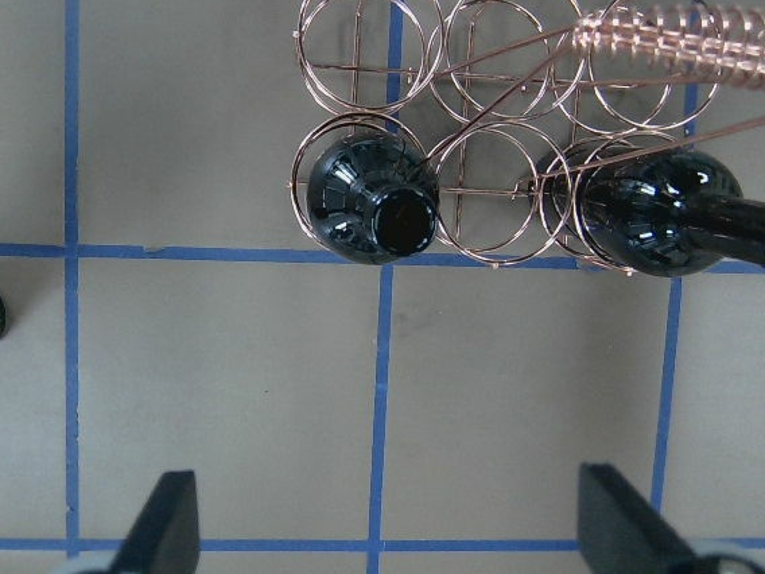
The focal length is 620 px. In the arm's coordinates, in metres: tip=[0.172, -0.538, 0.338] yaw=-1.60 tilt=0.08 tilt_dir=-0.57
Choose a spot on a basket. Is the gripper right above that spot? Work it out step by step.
Basket: pixel (496, 89)
Where the gripper would land: (336, 314)
Gap right in the picture ≈ 0.125 m
Gap up in the picture ≈ 0.174 m
Picture right, in the arm's axes = (cos(yaw), sin(yaw)) = (cos(-1.60), sin(-1.60)) = (-0.029, -1.000)
Picture up, in the arm's axes = (-sin(yaw), cos(yaw)) = (1.000, -0.029)
Move = gap right × picture right + gap up × picture up = 0.125 × (-0.029, -1.000) + 0.174 × (1.000, -0.029) = (0.170, -0.130) m
New position = tip + move = (0.172, -0.538) + (0.170, -0.130) = (0.342, -0.668) m
Length of the move = √(0.170² + (-0.130)²) = 0.214 m
Lined up (within 0.02 m)? 0.214 ≥ 0.02, so no
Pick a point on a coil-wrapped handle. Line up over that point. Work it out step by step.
Coil-wrapped handle: pixel (671, 41)
Where the gripper would land: (336, 314)
Gap right in the picture ≈ 0.080 m
Gap up in the picture ≈ 0.114 m
Picture right, in the arm's axes = (cos(yaw), sin(yaw)) = (cos(-1.60), sin(-1.60)) = (-0.029, -1.000)
Picture up, in the arm's axes = (-sin(yaw), cos(yaw)) = (1.000, -0.029)
Move = gap right × picture right + gap up × picture up = 0.080 × (-0.029, -1.000) + 0.114 × (1.000, -0.029) = (0.112, -0.083) m
New position = tip + move = (0.172, -0.538) + (0.112, -0.083) = (0.284, -0.621) m
Length of the move = √(0.112² + (-0.083)²) = 0.139 m
Already lined up (within 0.02 m)? 0.139 ≥ 0.02, so no
